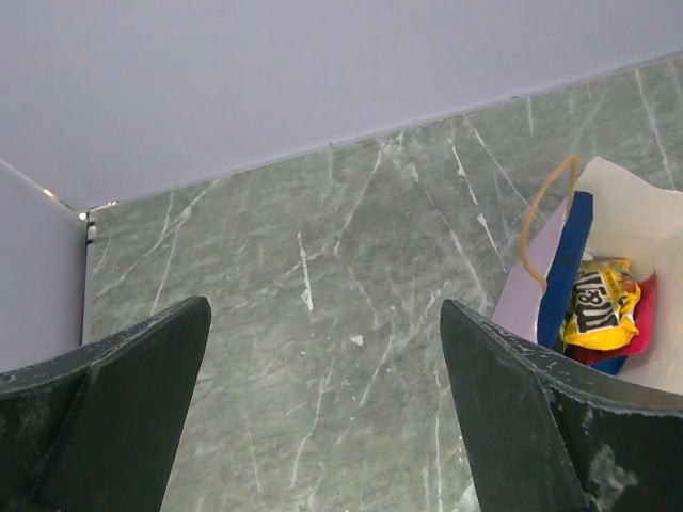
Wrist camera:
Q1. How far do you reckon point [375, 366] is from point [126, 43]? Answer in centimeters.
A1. 41.0 centimeters

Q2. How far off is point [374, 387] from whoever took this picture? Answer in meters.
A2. 0.441 meters

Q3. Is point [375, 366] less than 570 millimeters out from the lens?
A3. Yes

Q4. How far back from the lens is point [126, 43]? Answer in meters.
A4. 0.401 meters

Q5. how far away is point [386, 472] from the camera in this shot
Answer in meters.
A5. 0.407 meters

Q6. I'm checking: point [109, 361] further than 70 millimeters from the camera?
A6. Yes

